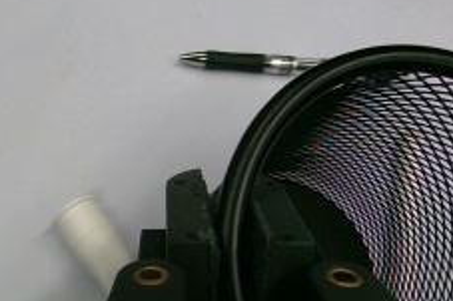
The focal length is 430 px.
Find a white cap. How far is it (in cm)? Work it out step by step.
Pixel: (82, 222)
Endpoints: (75, 256), (114, 233)
Size in pixels = √((114 - 75)² + (256 - 233)²) = 45 px
Actual size ≈ 2.3 cm
Distance = focal length × actual size / size in pixels = 430 × 2.3 / 45 = 22.0 cm
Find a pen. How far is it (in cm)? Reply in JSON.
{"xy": [212, 60], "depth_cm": 27.8}
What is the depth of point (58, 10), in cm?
30.1
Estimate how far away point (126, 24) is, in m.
0.298
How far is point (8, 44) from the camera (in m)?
0.289
